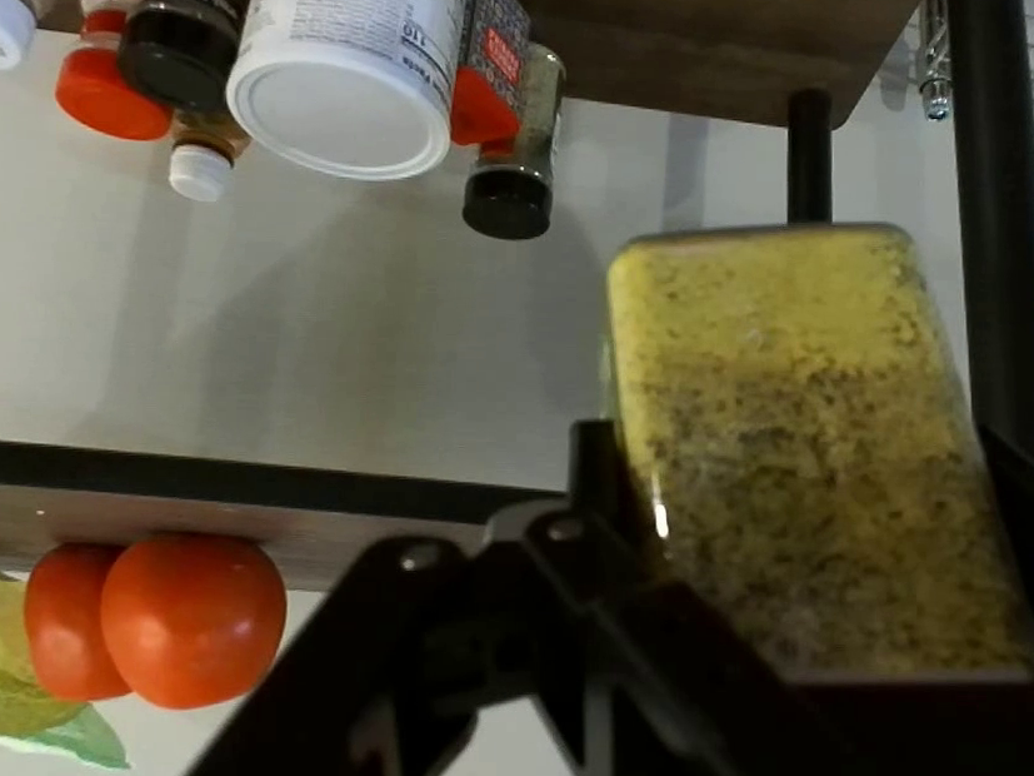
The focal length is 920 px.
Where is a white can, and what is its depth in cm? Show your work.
Pixel: (341, 83)
Edge pixels: (242, 39), (456, 65)
Span in the image = sqrt((456 - 242)^2 + (65 - 39)^2) = 216 px
Physical span ≈ 9.6 cm
Depth = focal length * physical span / span in the image = 920 * 9.6 / 216 = 40.9 cm
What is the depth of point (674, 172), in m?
0.76
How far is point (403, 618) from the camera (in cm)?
10.2
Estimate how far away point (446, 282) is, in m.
0.71
